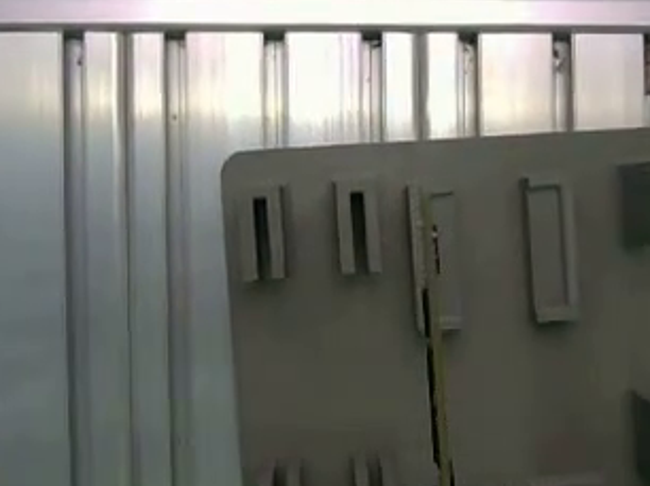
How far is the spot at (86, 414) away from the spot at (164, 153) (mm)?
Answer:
110mm.
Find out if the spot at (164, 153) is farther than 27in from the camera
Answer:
No.
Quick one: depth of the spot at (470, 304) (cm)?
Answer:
33.9cm.
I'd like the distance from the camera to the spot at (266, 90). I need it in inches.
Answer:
13.6in.
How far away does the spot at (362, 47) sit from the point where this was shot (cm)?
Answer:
34.8cm.
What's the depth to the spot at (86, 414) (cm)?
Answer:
34.9cm.
